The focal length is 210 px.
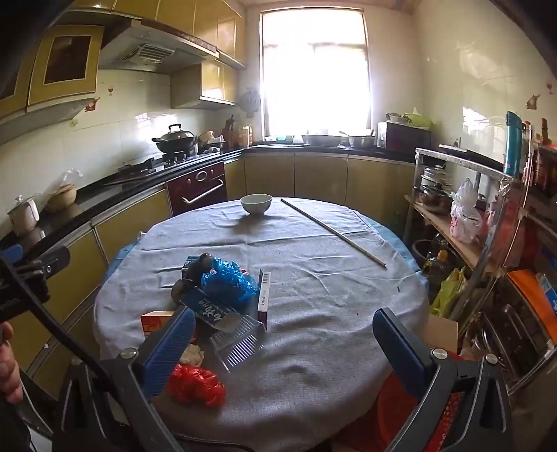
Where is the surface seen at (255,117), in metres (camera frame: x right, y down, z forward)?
(-0.288, -1.376, 2.002)

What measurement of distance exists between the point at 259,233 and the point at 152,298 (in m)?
0.364

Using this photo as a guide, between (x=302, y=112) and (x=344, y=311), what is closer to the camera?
(x=344, y=311)

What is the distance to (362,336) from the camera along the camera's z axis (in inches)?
12.13

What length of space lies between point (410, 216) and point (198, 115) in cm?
209.1

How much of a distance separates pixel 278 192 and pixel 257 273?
4.574 feet

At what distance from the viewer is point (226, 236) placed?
63.0 cm

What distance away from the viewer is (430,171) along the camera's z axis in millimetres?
1118

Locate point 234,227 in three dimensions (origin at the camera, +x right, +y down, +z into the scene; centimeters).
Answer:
(-15.5, -5.7, 68.4)

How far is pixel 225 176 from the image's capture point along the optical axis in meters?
1.417

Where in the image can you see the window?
(313, 69)

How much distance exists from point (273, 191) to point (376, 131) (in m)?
1.244

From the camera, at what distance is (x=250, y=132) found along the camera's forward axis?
2.040m

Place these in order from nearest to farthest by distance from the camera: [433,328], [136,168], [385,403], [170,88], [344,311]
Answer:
[385,403] < [344,311] < [433,328] < [136,168] < [170,88]

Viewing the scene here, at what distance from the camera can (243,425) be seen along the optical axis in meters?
0.193

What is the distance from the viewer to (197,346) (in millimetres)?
280

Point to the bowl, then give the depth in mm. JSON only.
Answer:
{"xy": [256, 203], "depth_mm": 722}

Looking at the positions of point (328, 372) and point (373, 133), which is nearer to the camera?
point (328, 372)

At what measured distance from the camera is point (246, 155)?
1694mm
